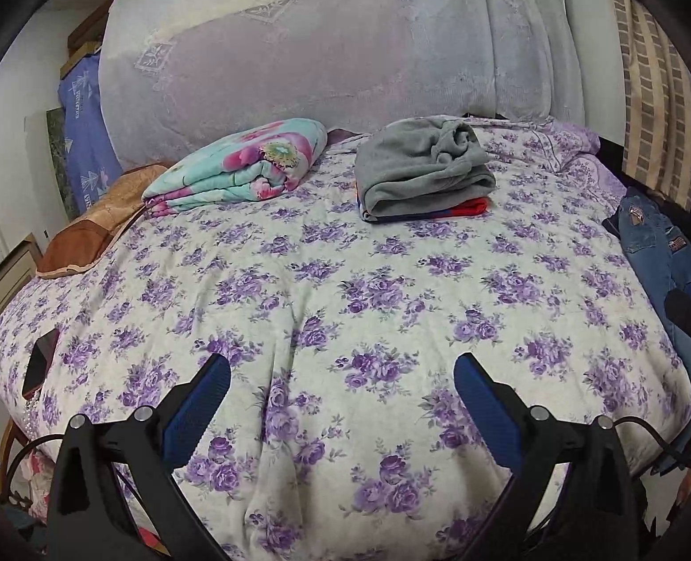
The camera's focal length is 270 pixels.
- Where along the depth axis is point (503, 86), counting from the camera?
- Point (503, 86) sits about 24.0 inches away.
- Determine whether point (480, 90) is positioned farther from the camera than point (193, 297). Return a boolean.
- True
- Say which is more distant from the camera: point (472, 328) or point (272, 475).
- Point (472, 328), I'd say.
